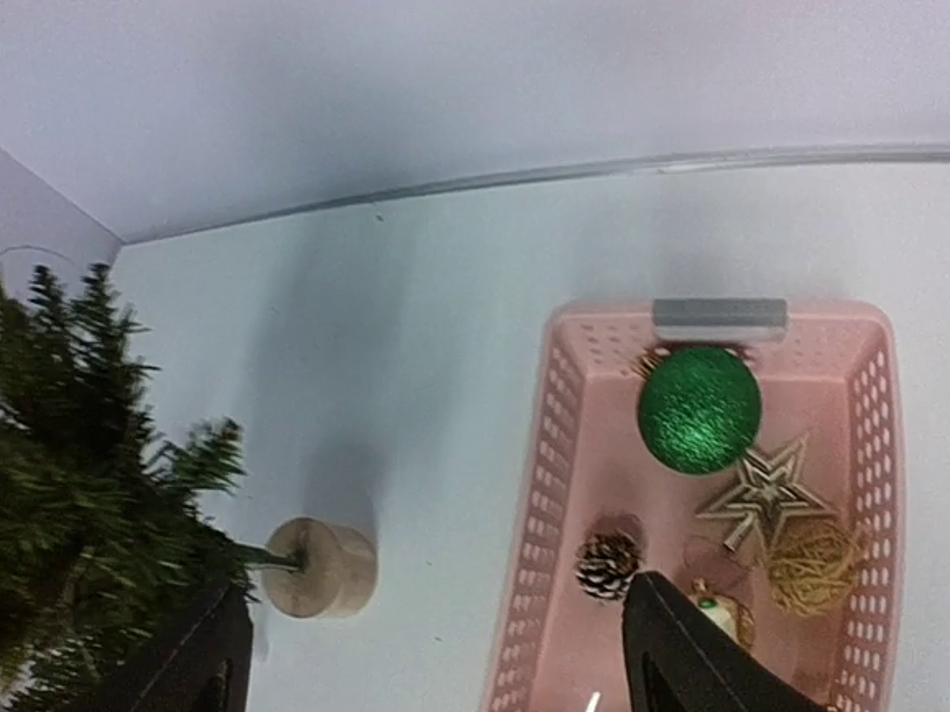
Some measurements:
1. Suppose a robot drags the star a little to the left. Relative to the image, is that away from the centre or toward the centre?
toward the centre
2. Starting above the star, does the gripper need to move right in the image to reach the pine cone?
no
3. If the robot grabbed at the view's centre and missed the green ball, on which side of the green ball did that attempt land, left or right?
left
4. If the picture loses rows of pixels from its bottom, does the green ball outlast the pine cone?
yes
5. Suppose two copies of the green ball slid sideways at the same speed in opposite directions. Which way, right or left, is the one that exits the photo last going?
left
